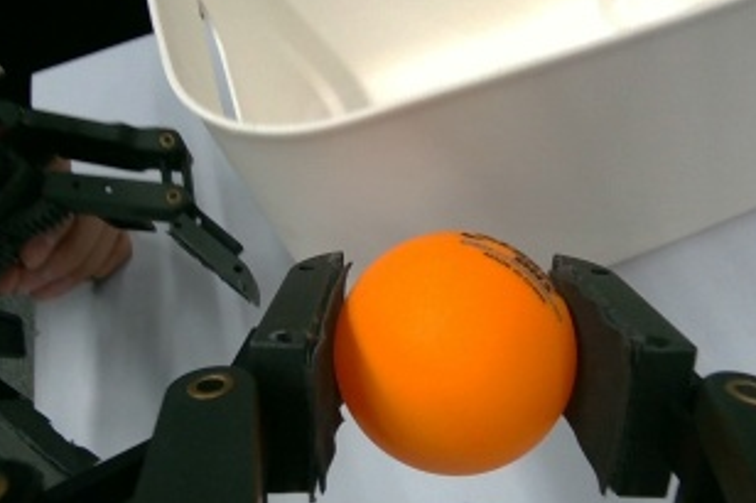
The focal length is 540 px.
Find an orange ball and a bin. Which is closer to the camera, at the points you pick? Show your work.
Orange ball: at (455, 349), depth: about 6.6 cm
Bin: at (563, 119), depth: about 12.8 cm
Depths: 6.6 < 12.8
Closer: orange ball
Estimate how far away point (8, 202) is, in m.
0.180
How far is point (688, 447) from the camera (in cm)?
6.1
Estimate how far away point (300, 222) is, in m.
0.150
